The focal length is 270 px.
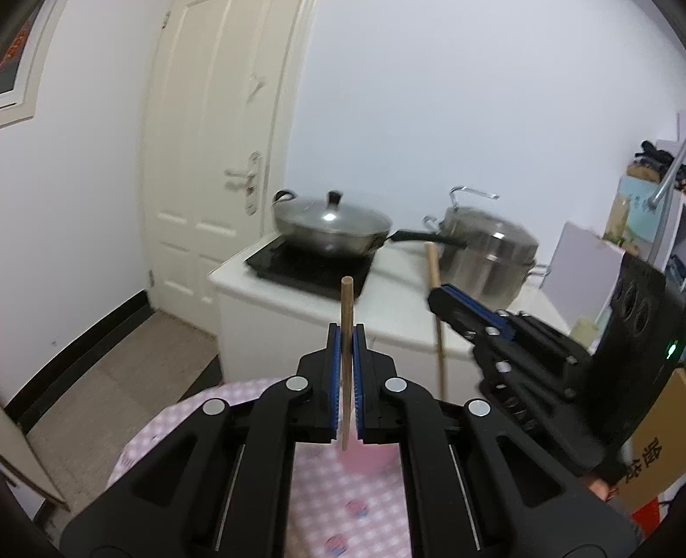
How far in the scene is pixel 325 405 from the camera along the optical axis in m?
0.077

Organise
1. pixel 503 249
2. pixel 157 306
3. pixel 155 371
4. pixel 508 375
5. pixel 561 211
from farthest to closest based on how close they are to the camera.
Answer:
pixel 157 306
pixel 155 371
pixel 561 211
pixel 503 249
pixel 508 375

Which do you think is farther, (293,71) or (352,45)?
(293,71)

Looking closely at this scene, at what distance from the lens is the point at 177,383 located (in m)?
1.075

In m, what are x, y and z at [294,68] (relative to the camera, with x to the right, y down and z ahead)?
(-0.178, -0.744, 0.730)

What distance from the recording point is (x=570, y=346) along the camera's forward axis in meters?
0.135

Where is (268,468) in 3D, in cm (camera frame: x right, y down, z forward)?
(-1.7, 4.3, 4.9)

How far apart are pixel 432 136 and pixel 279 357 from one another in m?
0.799

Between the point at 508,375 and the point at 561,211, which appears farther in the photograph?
the point at 561,211

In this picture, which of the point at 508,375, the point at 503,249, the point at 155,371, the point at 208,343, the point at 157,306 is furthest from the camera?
the point at 157,306

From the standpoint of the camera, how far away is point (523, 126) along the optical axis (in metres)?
0.647

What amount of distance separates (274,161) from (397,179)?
1.477 ft

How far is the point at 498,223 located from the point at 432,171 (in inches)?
13.47

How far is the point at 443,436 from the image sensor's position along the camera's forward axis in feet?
0.190

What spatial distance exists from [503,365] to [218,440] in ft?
0.389

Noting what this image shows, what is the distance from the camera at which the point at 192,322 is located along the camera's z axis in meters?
1.437

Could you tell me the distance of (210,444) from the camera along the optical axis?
0.053 metres

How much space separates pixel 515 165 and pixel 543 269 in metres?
0.425

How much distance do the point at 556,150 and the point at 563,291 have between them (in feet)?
1.657

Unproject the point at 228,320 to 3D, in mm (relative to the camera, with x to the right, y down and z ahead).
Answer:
(-282, 104, 617)

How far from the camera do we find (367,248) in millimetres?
629

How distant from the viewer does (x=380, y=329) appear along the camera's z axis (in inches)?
21.04

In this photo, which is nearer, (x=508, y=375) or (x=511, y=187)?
(x=508, y=375)
